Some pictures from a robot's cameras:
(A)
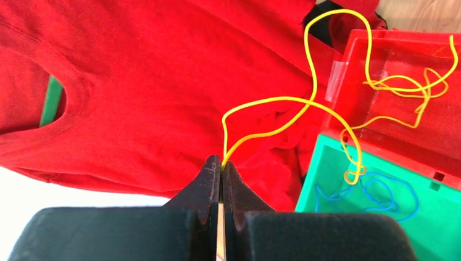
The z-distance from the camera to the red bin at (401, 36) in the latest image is 10 in.
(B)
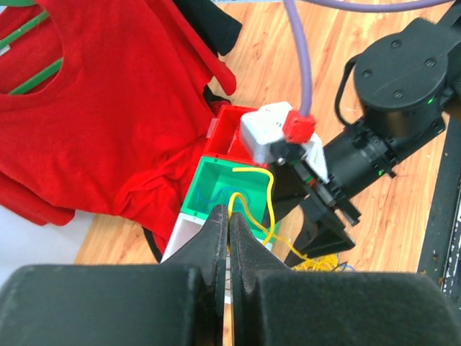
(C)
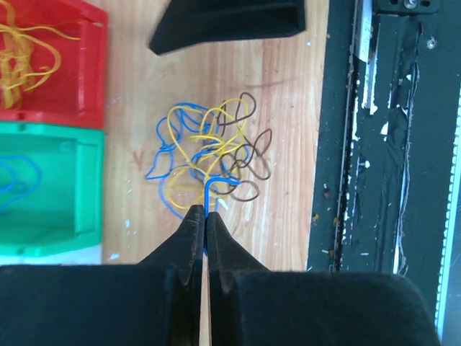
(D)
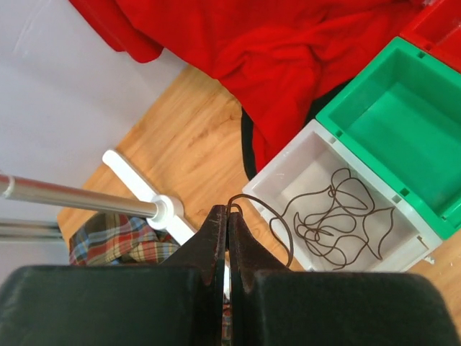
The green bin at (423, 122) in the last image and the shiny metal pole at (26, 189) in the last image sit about 18 in from each other.
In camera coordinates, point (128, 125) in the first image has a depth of 14 in.
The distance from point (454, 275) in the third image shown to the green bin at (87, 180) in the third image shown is 17 in.
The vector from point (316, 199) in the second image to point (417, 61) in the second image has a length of 5 in.
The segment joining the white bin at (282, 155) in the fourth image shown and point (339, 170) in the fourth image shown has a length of 3 in.
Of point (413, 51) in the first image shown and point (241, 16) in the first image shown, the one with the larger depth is point (413, 51) in the first image shown.
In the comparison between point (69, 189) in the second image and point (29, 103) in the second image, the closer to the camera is point (29, 103) in the second image.
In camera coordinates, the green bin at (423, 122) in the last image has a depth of 15 in.
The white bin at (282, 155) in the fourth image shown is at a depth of 14 in.
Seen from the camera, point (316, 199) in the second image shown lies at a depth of 10 in.
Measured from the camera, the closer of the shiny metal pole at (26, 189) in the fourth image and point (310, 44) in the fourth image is the shiny metal pole at (26, 189) in the fourth image.
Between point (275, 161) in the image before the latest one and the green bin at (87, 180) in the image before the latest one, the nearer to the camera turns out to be the green bin at (87, 180) in the image before the latest one.
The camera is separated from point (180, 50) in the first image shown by 11 in.
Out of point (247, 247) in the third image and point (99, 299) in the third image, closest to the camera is point (99, 299) in the third image.
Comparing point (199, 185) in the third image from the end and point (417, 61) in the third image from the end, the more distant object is point (199, 185) in the third image from the end.
